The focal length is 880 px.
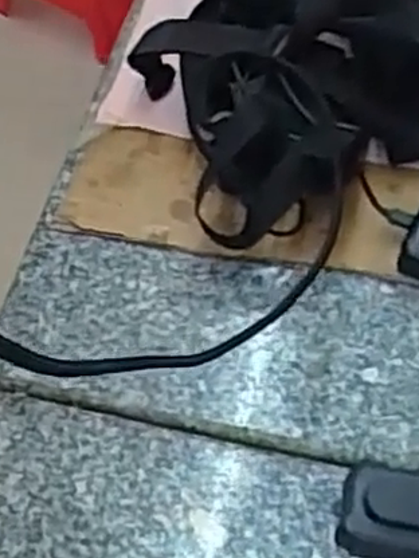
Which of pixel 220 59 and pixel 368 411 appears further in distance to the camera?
pixel 220 59

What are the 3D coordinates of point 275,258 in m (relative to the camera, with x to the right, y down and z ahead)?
(0.045, -0.014, 0.609)

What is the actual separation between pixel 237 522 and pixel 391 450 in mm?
103

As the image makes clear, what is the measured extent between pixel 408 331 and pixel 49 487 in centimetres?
24.9

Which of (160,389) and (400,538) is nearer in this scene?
(400,538)

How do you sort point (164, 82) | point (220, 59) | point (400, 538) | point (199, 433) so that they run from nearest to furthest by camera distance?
point (400, 538) → point (199, 433) → point (220, 59) → point (164, 82)

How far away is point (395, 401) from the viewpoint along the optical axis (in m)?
0.550

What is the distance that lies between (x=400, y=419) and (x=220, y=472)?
0.376 ft

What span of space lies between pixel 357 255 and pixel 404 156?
9.6 centimetres

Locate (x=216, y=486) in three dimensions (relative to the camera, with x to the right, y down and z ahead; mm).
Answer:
(4, 123, 521)

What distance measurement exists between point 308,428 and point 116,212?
20.9 centimetres

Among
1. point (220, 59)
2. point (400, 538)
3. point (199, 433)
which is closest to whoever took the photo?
point (400, 538)

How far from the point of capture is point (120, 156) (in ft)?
2.196

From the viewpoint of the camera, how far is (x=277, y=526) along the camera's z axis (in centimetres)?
50.5

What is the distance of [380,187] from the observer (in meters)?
0.650

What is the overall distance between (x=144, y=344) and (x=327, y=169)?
161mm

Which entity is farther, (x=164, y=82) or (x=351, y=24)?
(x=164, y=82)

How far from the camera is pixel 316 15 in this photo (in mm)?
609

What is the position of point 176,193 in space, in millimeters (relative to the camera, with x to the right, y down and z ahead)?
(-24, -62, 645)

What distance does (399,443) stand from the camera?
0.533 m

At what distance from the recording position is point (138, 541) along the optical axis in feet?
1.642

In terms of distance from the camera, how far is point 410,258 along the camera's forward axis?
1.933 ft

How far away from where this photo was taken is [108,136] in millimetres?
677
